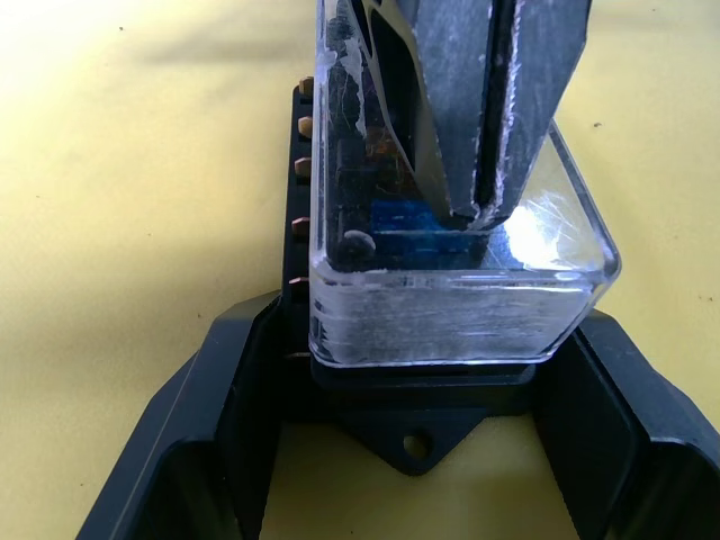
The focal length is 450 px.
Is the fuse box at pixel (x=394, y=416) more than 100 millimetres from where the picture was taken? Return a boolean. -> false
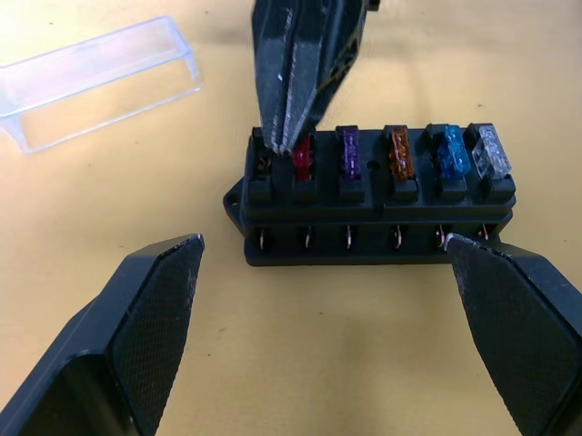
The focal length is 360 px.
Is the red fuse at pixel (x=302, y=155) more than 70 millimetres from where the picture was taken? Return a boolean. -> true
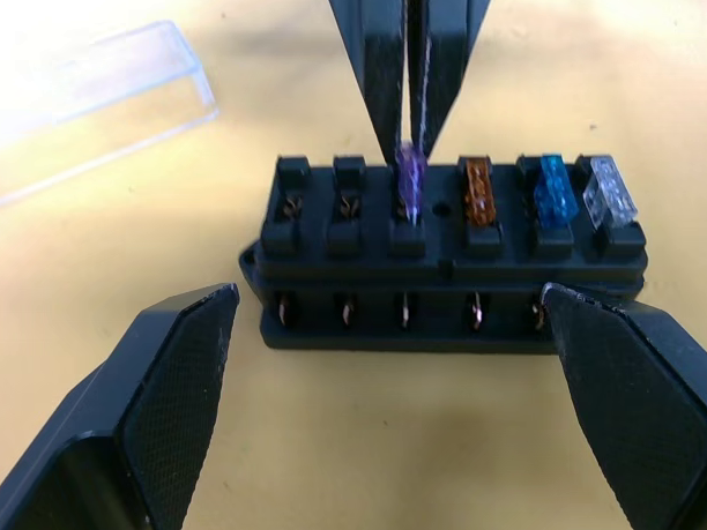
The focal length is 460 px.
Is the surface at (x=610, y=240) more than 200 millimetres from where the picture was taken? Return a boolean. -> false
